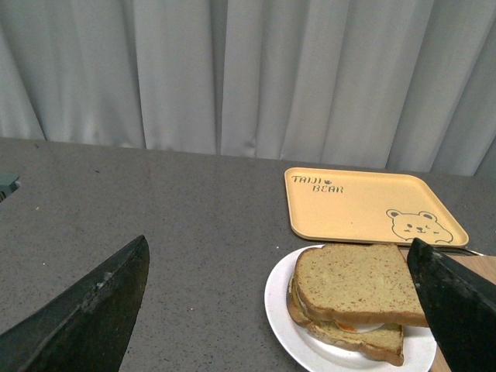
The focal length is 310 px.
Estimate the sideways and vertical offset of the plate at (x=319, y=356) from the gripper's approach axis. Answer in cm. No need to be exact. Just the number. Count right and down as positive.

7, 25

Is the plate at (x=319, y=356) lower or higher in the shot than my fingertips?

lower

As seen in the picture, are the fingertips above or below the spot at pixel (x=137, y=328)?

above

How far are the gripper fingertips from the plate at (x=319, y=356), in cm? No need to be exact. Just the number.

28

